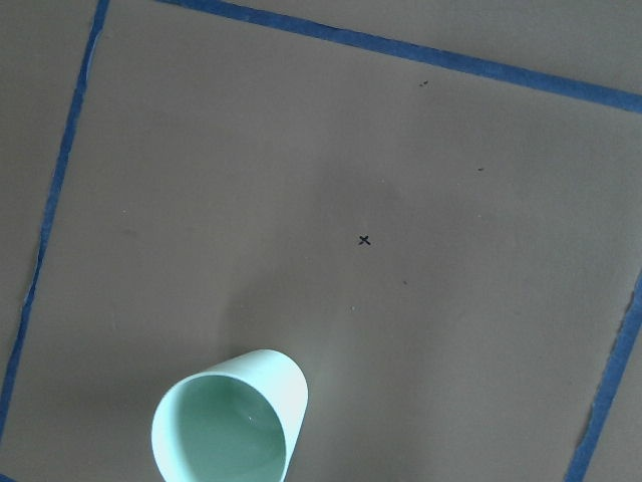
point (387,442) z-depth ... 30.5 cm
lens-to-point (86,226) distance ... 34.8 cm
3D dist point (62,429) to point (86,226) ... 15.9 cm
farthest of point (445,423) and point (91,381) ... point (91,381)
estimated depth of point (62,429) ... 35.8 cm
lens-to-point (194,222) distance ... 33.0 cm
